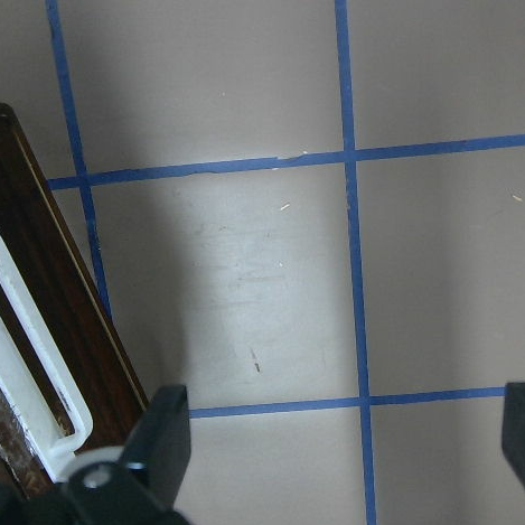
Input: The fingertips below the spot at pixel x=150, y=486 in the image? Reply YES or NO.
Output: NO
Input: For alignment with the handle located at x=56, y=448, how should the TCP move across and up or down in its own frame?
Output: left by 17.6cm; down by 11.2cm
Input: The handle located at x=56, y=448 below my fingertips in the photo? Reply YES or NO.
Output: YES
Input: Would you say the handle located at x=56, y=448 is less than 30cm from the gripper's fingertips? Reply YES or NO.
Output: YES
